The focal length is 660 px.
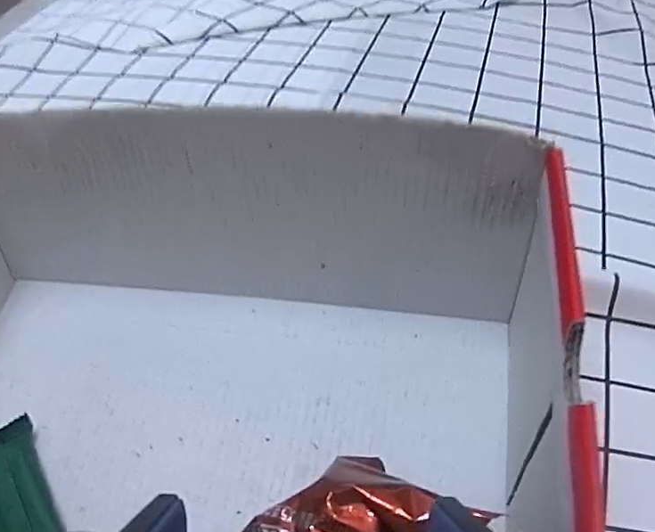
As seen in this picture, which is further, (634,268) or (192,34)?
(192,34)

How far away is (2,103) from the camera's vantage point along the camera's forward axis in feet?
1.655

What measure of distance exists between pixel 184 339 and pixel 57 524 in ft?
0.367

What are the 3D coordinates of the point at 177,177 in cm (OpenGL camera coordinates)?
(-6.7, 4.1, -29.3)

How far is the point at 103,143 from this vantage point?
0.285 m

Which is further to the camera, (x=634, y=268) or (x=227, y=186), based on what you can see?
(x=634, y=268)

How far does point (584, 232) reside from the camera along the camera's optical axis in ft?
1.223

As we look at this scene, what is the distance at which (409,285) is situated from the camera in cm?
31.7

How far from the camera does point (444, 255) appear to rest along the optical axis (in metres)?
0.299

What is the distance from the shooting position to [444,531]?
111 mm

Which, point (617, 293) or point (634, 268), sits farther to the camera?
point (634, 268)

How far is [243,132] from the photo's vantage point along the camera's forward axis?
27.3 cm

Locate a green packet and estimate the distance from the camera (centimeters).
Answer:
(4, 497), 24.6 centimeters

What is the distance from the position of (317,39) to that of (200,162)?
0.308 meters

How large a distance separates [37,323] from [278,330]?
0.131 m

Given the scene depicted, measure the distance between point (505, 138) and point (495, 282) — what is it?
7.9 centimetres

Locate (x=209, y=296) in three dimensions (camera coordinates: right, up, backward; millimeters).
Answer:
(-61, -15, -340)

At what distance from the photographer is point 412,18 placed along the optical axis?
1.910ft

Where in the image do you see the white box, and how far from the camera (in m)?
(253, 212), 0.301 m
